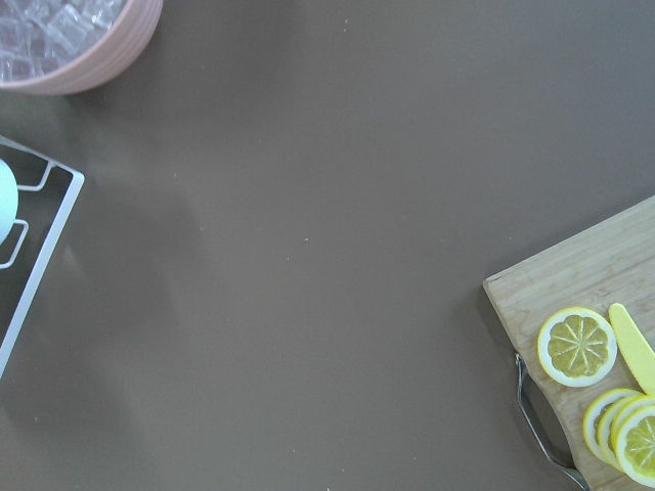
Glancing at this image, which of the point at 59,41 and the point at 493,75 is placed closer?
the point at 59,41

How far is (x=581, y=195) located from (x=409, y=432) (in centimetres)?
23.4

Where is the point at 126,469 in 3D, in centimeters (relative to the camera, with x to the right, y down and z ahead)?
(-17.2, 18.9, 40.6)

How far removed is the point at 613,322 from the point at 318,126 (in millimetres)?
275

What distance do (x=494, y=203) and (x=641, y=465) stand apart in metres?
0.215

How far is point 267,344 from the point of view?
398mm

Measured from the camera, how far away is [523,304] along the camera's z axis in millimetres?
364

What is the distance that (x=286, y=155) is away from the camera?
40.2 cm

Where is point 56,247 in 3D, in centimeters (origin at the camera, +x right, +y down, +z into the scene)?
(-23.8, -0.1, 41.8)

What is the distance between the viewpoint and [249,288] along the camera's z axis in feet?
1.315

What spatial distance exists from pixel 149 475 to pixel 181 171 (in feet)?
0.854

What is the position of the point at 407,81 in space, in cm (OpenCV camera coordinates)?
(6.6, -13.8, 39.4)

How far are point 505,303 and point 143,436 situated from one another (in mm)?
318

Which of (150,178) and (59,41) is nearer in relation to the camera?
(59,41)

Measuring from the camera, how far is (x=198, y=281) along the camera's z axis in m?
0.405

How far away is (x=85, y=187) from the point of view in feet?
1.369

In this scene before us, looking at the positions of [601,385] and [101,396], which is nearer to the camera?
[601,385]

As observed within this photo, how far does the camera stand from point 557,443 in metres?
0.373

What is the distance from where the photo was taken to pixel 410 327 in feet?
1.270

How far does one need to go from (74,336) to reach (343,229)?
0.252 metres

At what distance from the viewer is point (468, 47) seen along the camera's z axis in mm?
390
